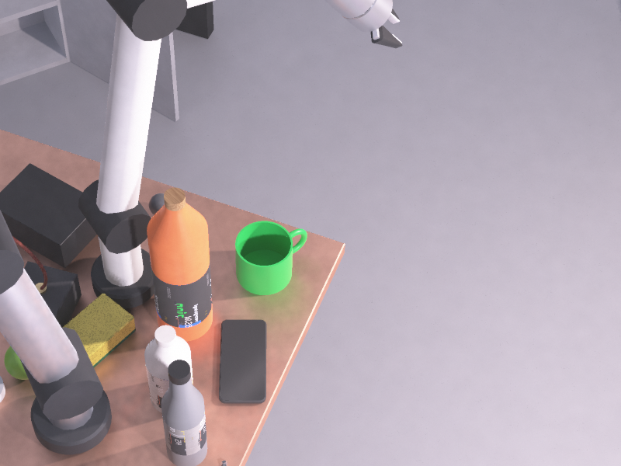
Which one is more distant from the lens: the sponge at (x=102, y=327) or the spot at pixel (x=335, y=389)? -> That would be the spot at pixel (x=335, y=389).
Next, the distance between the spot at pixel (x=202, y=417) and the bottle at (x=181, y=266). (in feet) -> Approximately 0.7 feet.
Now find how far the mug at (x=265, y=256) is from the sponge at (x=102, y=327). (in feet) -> ~1.0 feet
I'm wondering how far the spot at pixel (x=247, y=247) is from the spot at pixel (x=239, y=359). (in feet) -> About 0.7 feet.
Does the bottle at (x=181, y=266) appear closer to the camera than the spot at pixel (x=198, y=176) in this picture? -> Yes.
